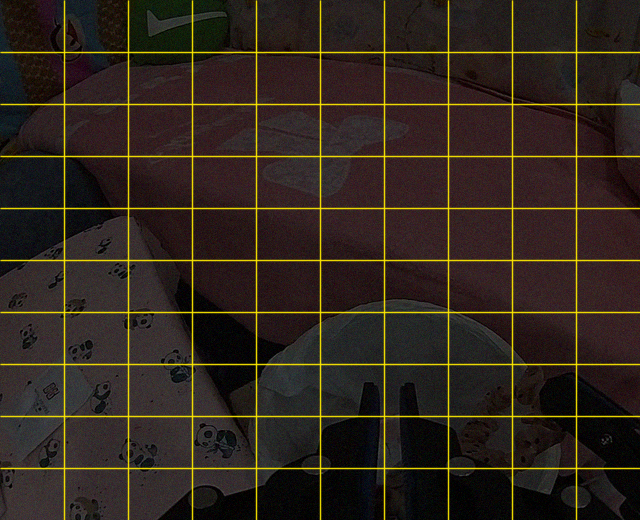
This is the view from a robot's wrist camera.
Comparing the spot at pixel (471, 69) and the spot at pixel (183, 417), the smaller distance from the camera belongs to the spot at pixel (183, 417).
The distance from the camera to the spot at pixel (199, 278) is 58 centimeters.
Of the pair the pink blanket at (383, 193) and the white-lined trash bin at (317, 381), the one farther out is the pink blanket.
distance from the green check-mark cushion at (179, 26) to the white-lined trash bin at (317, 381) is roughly 116 centimeters
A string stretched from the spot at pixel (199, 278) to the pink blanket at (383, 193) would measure 32 centimeters.
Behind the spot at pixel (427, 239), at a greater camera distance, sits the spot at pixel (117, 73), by 55 centimeters.
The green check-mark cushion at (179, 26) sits 95 centimeters from the camera.
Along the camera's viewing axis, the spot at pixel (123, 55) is 97 centimeters out.
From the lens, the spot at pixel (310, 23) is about 92 centimeters away.
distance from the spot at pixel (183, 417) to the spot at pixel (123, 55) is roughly 121 centimeters
